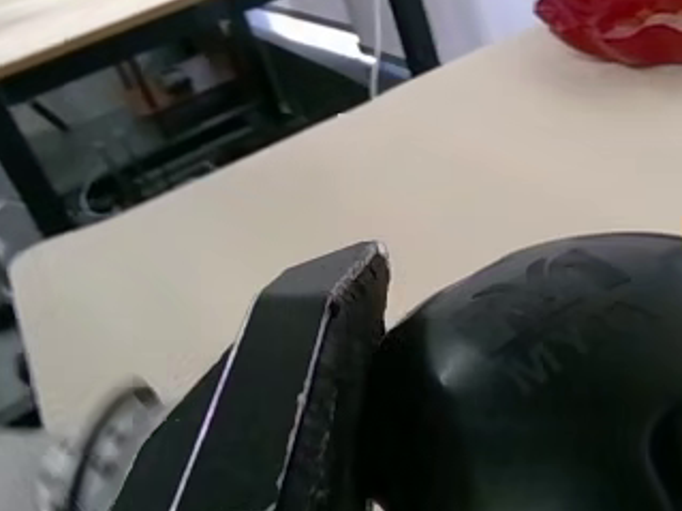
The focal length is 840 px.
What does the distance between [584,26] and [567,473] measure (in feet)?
2.229

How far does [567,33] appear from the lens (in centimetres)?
66.9

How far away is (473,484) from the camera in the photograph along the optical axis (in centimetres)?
7.0

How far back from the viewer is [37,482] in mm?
282

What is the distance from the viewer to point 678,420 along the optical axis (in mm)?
67

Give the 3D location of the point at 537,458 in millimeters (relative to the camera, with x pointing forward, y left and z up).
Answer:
(68, -16, -17)

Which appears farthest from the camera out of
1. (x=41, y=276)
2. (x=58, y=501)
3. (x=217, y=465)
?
(x=41, y=276)

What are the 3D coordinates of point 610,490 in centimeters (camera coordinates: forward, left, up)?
(6.5, -2.1, -1.9)

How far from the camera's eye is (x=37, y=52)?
4.084 feet

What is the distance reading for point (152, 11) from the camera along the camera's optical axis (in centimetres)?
129.7

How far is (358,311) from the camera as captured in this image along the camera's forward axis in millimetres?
86

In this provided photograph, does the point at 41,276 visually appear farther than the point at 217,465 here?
Yes

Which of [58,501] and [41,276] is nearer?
[58,501]

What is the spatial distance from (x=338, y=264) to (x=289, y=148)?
25.71 inches

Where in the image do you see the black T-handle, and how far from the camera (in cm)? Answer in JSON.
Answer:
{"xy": [582, 396], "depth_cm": 6.9}

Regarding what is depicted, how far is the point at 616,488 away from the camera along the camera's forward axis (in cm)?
6.5
